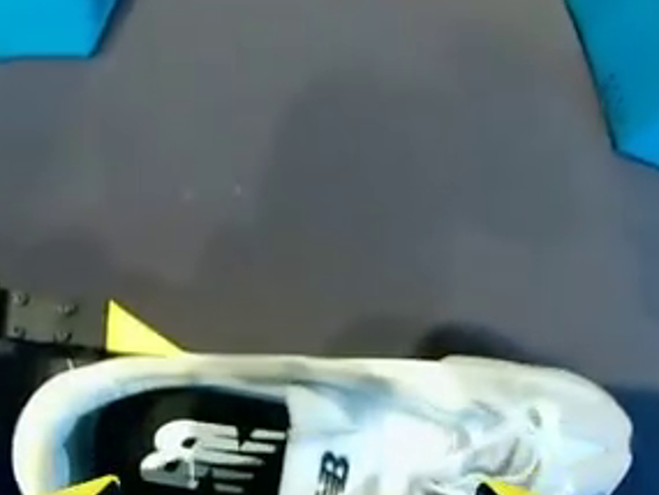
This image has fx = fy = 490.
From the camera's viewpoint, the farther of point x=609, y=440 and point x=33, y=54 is point x=33, y=54.
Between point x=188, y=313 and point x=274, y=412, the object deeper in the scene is point x=188, y=313.
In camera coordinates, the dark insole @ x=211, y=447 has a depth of 18.5cm.
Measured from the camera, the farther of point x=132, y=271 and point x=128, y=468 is point x=132, y=271.
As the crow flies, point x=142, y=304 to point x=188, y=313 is 2.5cm.
